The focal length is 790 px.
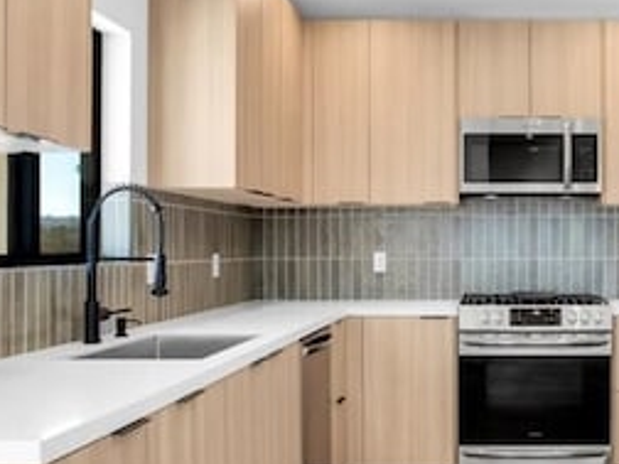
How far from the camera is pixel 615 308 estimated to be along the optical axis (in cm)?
364

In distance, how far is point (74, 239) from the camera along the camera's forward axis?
2.67 metres

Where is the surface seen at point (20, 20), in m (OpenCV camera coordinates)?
(-0.52, -0.39, 1.66)

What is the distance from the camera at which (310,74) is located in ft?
13.8

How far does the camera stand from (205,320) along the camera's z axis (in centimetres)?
324

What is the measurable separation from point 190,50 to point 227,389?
1.44 meters

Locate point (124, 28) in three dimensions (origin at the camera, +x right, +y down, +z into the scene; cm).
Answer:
(-58, -67, 284)

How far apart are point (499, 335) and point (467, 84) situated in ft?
4.33

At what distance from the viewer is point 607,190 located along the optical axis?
387 cm

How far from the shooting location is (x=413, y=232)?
441 cm

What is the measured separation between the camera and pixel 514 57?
399cm

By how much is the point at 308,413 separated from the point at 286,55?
171 centimetres

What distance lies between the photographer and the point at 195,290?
3551 mm

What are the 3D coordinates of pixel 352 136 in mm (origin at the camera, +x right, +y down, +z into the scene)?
(240, -495, 4154)

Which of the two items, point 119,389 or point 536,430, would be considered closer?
point 119,389

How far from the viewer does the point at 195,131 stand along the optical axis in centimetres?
303

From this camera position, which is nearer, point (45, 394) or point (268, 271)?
point (45, 394)

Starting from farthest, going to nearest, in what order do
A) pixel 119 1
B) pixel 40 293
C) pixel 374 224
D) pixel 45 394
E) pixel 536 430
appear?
1. pixel 374 224
2. pixel 536 430
3. pixel 119 1
4. pixel 40 293
5. pixel 45 394

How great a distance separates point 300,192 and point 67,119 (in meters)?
2.39

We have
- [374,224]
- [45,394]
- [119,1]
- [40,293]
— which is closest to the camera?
[45,394]

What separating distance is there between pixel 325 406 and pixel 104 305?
1.03 meters

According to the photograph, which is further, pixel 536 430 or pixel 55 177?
pixel 536 430

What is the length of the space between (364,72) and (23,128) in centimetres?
269
